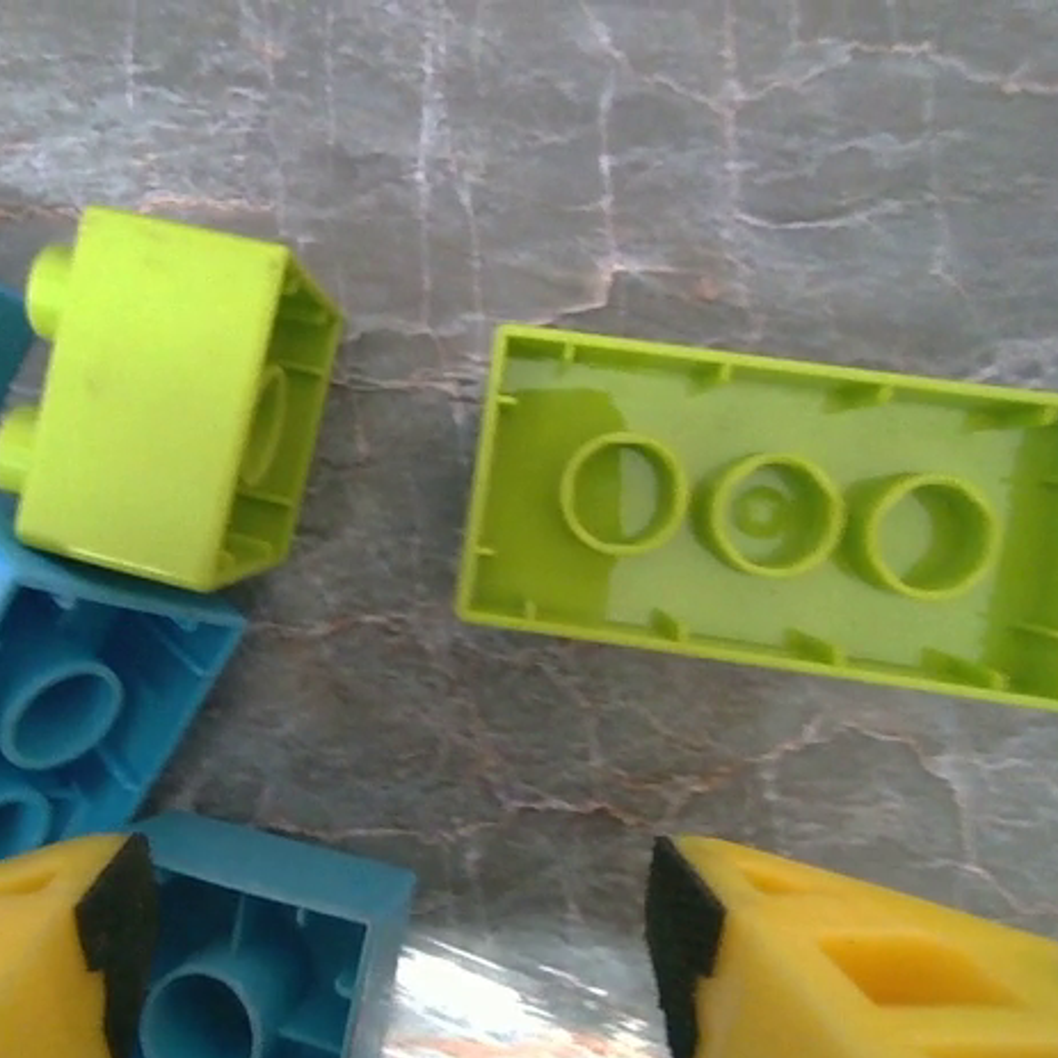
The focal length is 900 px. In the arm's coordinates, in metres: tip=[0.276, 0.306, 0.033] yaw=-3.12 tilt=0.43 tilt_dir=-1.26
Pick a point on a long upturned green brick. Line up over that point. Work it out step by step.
Long upturned green brick: at (789, 515)
Spot straight below the gripper: (419, 816)
Offset right in the picture ≈ 0.042 m
Offset up in the picture ≈ 0.037 m
Picture right, in the arm's axes = (cos(yaw), sin(yaw)) = (cos(-3.12), sin(-3.12)) = (-1.000, -0.022)
Picture up, in the arm's axes = (-sin(yaw), cos(yaw)) = (0.022, -1.000)
Move = offset right × picture right + offset up × picture up = 0.042 × (-1.000, -0.022) + 0.037 × (0.022, -1.000) = (-0.041, -0.038) m
Target = tip + move = (0.276, 0.306) + (-0.041, -0.038) = (0.235, 0.268) m
Distance to move = √((-0.041)² + (-0.038)²) = 0.056 m
Lined up before moving (within 0.02 m)? 0.056 ≥ 0.02, so no
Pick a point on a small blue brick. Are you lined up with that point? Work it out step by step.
Small blue brick: at (247, 960)
Spot straight below the gripper: (419, 816)
Offset right in the picture ≈ -0.017 m
Offset up in the picture ≈ -0.012 m
Picture right, in the arm's axes = (cos(yaw), sin(yaw)) = (cos(-3.12), sin(-3.12)) = (-1.000, -0.022)
Picture up, in the arm's axes = (-sin(yaw), cos(yaw)) = (0.022, -1.000)
Move = offset right × picture right + offset up × picture up = -0.017 × (-1.000, -0.022) + (-0.012) × (0.022, -1.000) = (0.017, 0.012) m
Target = tip + move = (0.276, 0.306) + (0.017, 0.012) = (0.293, 0.318) m
Distance to move = √(0.017² + 0.012²) = 0.021 m
Lined up (within 0.02 m)? 0.021 ≥ 0.02, so no
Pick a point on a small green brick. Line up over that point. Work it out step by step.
Small green brick: at (161, 401)
Spot straight below the gripper: (419, 816)
Offset right in the picture ≈ -0.019 m
Offset up in the picture ≈ 0.047 m
Picture right, in the arm's axes = (cos(yaw), sin(yaw)) = (cos(-3.12), sin(-3.12)) = (-1.000, -0.022)
Picture up, in the arm's axes = (-sin(yaw), cos(yaw)) = (0.022, -1.000)
Move = offset right × picture right + offset up × picture up = -0.019 × (-1.000, -0.022) + 0.047 × (0.022, -1.000) = (0.020, -0.047) m
Target = tip + move = (0.276, 0.306) + (0.020, -0.047) = (0.296, 0.259) m
Distance to move = √(0.020² + (-0.047)²) = 0.051 m
Lined up before moving (within 0.02 m)? 0.051 ≥ 0.02, so no
